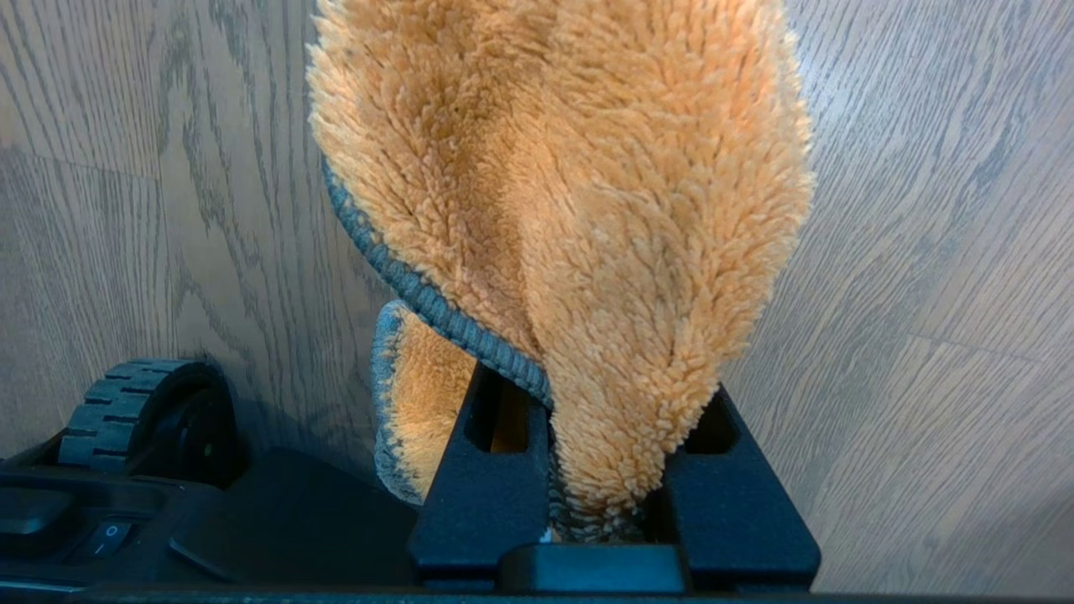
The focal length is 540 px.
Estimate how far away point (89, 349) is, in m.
0.50
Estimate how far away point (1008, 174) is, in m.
0.41
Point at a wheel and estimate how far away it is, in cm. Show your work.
Position in the image: (147, 384)
Opposite edges: (106, 373), (152, 435)
Size in the image = √((152 - 106)² + (435 - 373)²) = 77 px
Real size ≈ 5.9 cm
Depth = focal length · real size / size in the image = 540 · 5.9 / 77 = 41.4 cm
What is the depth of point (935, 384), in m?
0.48
